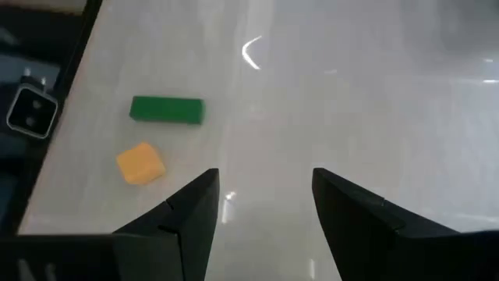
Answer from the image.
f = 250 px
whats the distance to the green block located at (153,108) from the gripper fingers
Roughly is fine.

It's 19 cm.

